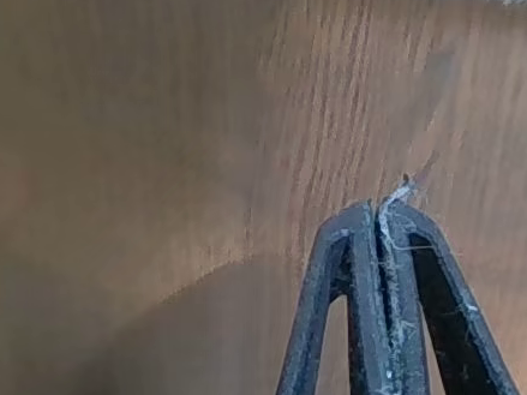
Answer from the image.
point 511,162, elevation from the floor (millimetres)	0
